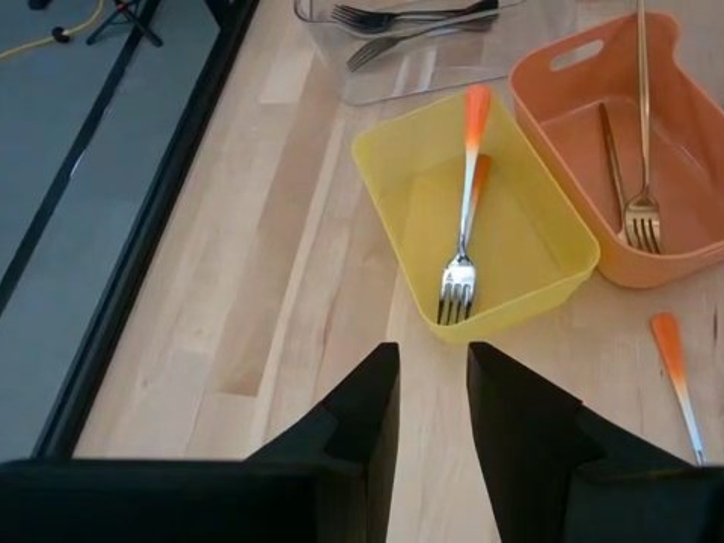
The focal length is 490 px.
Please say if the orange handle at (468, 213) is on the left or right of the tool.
Right
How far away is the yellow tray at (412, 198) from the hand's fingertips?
Approximately 34.6 cm
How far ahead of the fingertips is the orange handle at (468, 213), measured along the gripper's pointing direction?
Approximately 28.9 cm
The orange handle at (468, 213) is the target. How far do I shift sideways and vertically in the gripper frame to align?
5.5 cm to the right, then 3.1 cm down
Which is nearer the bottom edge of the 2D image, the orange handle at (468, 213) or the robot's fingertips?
The robot's fingertips
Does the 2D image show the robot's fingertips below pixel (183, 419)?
No
